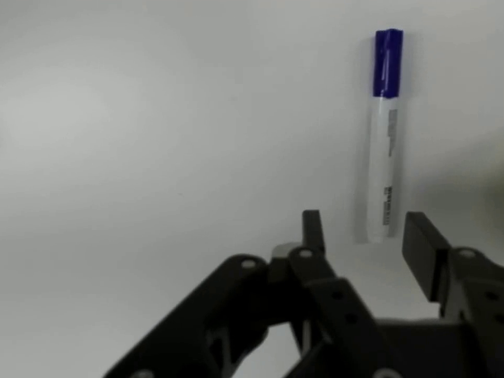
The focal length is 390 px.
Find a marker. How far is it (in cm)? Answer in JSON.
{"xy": [388, 37], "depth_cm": 22.2}
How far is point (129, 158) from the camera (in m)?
0.278
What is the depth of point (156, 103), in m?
0.265
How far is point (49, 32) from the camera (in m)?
0.261
